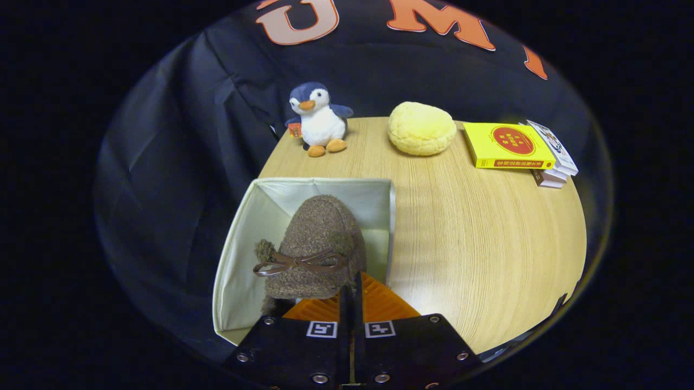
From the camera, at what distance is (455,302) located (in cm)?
21.5

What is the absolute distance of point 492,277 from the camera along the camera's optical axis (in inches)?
8.57

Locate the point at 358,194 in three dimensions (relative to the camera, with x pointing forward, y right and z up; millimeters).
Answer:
(213, 14, 1)

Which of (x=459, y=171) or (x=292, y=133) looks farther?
(x=292, y=133)

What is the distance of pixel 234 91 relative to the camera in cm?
54.1

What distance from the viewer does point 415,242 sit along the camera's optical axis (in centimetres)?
30.4

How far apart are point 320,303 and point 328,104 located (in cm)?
46.0

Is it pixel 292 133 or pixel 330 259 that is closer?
pixel 330 259

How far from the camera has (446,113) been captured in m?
0.348

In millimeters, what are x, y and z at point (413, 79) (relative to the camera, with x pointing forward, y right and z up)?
(435, 211, 440)

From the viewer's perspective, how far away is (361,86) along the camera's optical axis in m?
0.526

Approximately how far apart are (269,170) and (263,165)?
45.1 cm

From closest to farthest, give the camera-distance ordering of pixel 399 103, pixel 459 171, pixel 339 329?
1. pixel 339 329
2. pixel 459 171
3. pixel 399 103

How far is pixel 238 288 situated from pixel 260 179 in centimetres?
17.9

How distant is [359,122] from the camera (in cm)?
54.3

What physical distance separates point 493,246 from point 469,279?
95 millimetres

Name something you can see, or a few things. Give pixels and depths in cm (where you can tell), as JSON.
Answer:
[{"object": "plush penguin", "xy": [319, 120], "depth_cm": 41.1}, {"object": "brown pom-pom", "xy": [264, 250]}, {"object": "yellow round cushion", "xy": [421, 129], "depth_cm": 33.7}, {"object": "open white fabric storage box", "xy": [238, 260], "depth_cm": 19.1}, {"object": "round wooden table", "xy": [478, 239], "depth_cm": 27.3}, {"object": "brown fuzzy shoe", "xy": [320, 239], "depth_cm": 14.4}]

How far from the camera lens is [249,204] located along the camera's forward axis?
22.1 cm
